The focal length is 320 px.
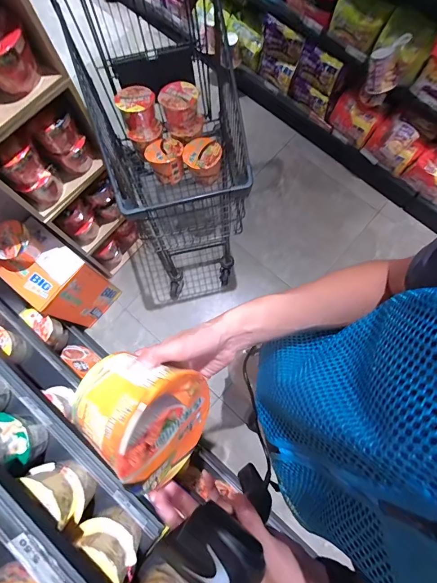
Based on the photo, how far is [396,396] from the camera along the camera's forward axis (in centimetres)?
24.0

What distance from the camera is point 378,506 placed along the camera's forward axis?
0.25 meters

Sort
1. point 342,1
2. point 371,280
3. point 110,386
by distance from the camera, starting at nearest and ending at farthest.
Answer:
point 110,386, point 371,280, point 342,1

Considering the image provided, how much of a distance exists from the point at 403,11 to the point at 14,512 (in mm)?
1613

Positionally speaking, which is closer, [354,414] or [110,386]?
[354,414]

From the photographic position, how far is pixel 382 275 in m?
0.41

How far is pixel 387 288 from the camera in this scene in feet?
1.32

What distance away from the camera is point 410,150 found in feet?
4.28

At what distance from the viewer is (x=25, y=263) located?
1130 mm

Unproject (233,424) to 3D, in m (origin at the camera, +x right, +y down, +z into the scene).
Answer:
(0.063, 0.562, 1.369)

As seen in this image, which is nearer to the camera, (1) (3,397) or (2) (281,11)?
(1) (3,397)

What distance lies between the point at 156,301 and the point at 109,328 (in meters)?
0.24

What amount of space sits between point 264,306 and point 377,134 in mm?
1269

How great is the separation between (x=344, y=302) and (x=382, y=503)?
0.22 m

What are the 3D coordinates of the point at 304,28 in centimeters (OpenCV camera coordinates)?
(34.0, -104.2, 128.8)

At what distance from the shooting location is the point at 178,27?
5.980 ft

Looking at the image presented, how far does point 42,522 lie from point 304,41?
1.71m

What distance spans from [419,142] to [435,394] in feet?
4.63

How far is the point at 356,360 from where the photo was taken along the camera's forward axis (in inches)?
13.46

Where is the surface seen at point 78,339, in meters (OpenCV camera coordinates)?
(-0.568, 0.195, 1.314)

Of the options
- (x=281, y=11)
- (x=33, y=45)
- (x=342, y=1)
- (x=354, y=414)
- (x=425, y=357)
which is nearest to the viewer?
(x=425, y=357)

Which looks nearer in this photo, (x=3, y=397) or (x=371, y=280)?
(x=371, y=280)

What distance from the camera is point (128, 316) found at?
1469 mm
